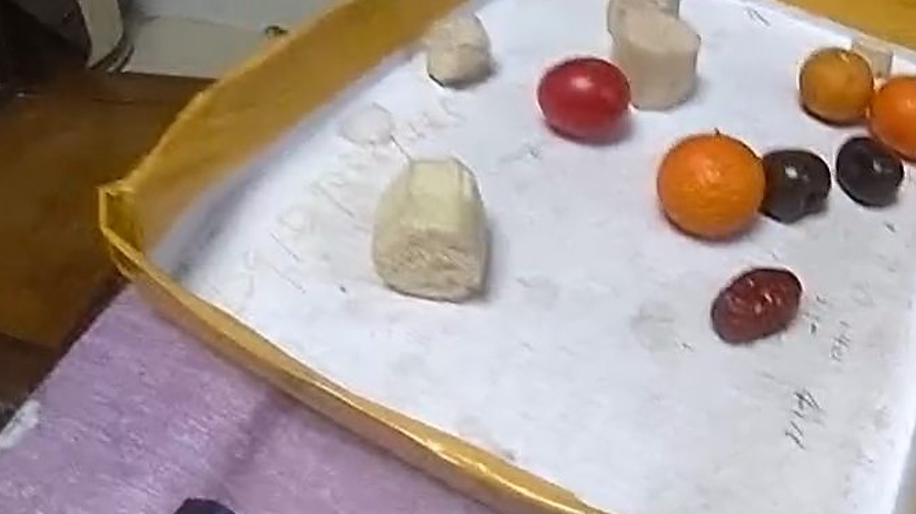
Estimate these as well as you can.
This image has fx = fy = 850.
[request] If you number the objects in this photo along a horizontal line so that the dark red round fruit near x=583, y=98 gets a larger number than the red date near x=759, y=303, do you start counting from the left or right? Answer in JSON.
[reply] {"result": "right"}
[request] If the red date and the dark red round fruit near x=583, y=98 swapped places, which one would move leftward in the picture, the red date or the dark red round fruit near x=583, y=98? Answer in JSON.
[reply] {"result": "the red date"}
